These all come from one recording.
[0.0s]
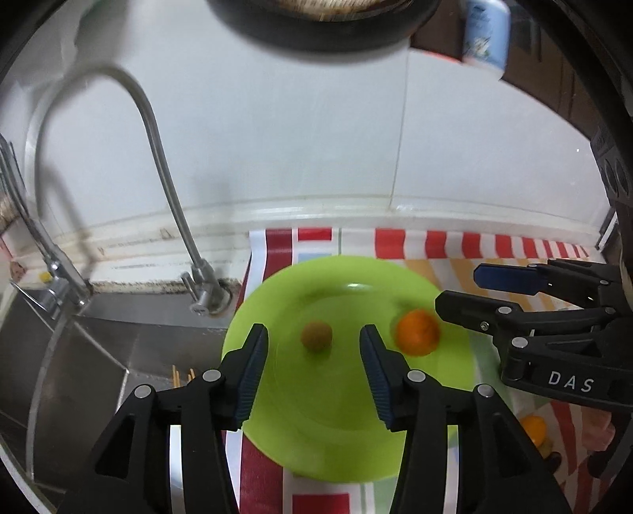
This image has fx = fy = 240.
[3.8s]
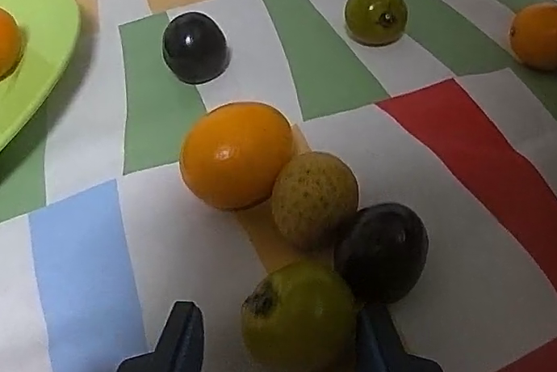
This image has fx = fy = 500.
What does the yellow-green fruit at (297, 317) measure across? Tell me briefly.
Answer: Around 2.9 centimetres across.
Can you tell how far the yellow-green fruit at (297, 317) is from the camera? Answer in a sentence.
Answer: Its depth is about 11.1 centimetres.
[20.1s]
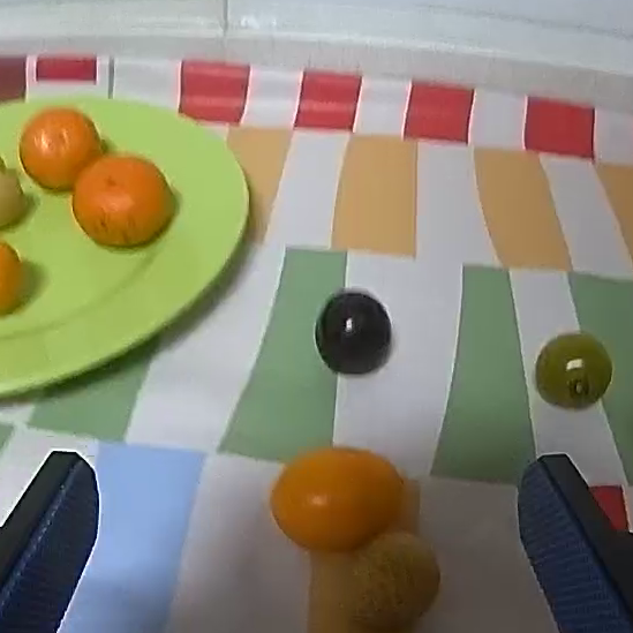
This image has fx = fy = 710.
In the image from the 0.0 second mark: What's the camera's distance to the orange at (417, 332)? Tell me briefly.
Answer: Depth: 18.0 centimetres.
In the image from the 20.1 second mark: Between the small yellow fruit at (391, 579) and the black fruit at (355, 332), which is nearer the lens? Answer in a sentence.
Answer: That would be the small yellow fruit.
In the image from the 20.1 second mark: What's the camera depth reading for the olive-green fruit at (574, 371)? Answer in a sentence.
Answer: I'd say 23.2 centimetres.
